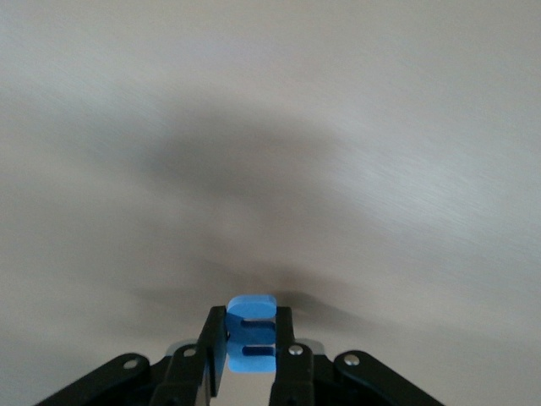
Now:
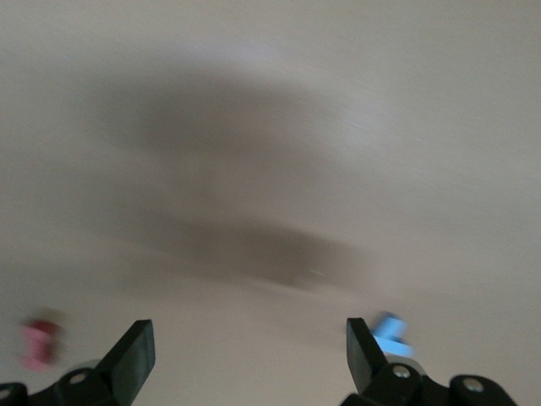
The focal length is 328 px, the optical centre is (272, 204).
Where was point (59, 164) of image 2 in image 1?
[315, 280]
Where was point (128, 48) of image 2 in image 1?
[422, 167]
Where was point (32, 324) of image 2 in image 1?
out of view
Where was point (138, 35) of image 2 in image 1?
[436, 154]
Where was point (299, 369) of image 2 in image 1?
out of view
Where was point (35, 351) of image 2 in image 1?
out of view
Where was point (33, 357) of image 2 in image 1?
out of view
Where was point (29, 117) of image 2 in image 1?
[294, 229]
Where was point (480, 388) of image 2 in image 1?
on the gripper
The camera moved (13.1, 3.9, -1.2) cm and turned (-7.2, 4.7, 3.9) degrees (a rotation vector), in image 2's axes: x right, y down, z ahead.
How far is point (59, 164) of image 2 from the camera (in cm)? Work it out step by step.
Match in image 1: (315, 280)
Lens distortion: small
Corrected for the turn = (315, 280) rotated by (7.2, -4.7, -3.9) degrees = (291, 235)
Disparity in x = 291 − 59 = 232 px
Pixels from centre = 291 − 272 = 19 px
Depth = (focal length × move right − pixels from centre × move ahead) ÷ disparity = (328 × 13.1 − 19 × (-1.2)) ÷ 232 = (4296.8 − (-22.8)) ÷ 232 = 4319.6 ÷ 232 = 18.6 cm
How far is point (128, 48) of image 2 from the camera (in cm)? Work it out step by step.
Match in image 1: (422, 167)
Lens distortion: small
Corrected for the turn = (422, 167) rotated by (7.2, -4.7, -3.9) degrees = (390, 117)
Disparity in x = 390 − 128 = 262 px
Pixels from centre = 390 − 272 = 118 px
Depth = (focal length × move right − pixels from centre × move ahead) ÷ disparity = (328 × 13.1 − 118 × (-1.2)) ÷ 262 = (4296.8 − (-141.6)) ÷ 262 = 4438.4 ÷ 262 = 16.9 cm
